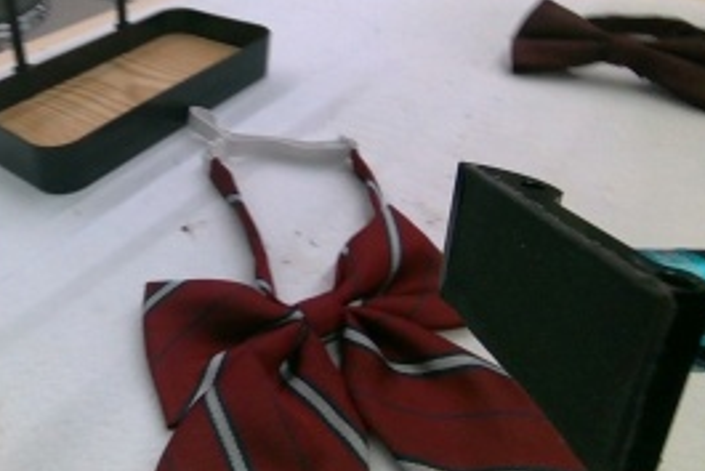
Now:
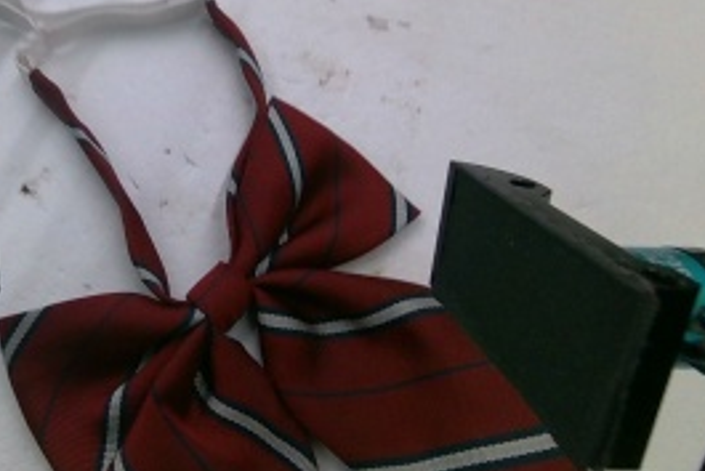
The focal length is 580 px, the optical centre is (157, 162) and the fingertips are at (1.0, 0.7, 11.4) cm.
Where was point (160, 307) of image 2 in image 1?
[269, 301]
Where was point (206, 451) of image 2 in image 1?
[281, 404]
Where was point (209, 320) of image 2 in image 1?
[305, 320]
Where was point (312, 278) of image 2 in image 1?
[392, 319]
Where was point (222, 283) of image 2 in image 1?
[321, 301]
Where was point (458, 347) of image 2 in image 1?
[507, 398]
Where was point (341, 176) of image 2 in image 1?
[430, 272]
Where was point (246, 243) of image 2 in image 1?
[346, 284]
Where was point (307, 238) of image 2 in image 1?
[395, 299]
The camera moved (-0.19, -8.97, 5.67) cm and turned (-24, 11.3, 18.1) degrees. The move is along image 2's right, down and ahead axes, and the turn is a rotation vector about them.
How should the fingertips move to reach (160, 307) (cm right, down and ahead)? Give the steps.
In image 1: (269, 301)
Lens distortion: small
With the camera's turn undone = (269, 301) rotated by (24, -11.3, -18.1) degrees = (152, 34)
Parallax in y = 34 − 307 = -273 px
Pixels from centre = 34 − 162 = -128 px
Depth = (focal length × move down − pixels from centre × move ahead) / parallax = (580 × (-8.97) − (-128) × 5.67) / (-273) = (-5202.6 − (-725.76)) / (-273) = -4476.84 / (-273) = 16.4 cm
Right of the camera = (x − centre x) × depth / focal length = (160 − 157) × 16.4 / 580 = 0.1 cm
Down from the camera = (y − centre y) × depth / focal length = (307 − 162) × 16.4 / 580 = 4.1 cm
From the fingertips = (right, down, depth) − fingertips = (0.1, 4.1, 16.4) − (1.0, 0.7, 11.4) = (-0.9, 3.4, 5.0) cm
Between the fingers? no
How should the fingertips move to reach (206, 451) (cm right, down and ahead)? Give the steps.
In image 1: (281, 404)
Lens distortion: small
With the camera's turn undone = (281, 404) rotated by (24, -11.3, -18.1) degrees = (187, 121)
Parallax in y = 121 − 451 = -330 px
Pixels from centre = 121 − 162 = -41 px
Depth = (focal length × move down − pixels from centre × move ahead) / parallax = (580 × (-8.97) − (-41) × 5.67) / (-330) = (-5202.6 − (-232.47)) / (-330) = -4970.13 / (-330) = 15.1 cm
Right of the camera = (x − centre x) × depth / focal length = (206 − 157) × 15.1 / 580 = 1.3 cm
Down from the camera = (y − centre y) × depth / focal length = (451 − 162) × 15.1 / 580 = 7.5 cm
From the fingertips = (right, down, depth) − fingertips = (1.3, 7.5, 15.1) − (1.0, 0.7, 11.4) = (0.3, 6.8, 3.7) cm
Between the fingers? no
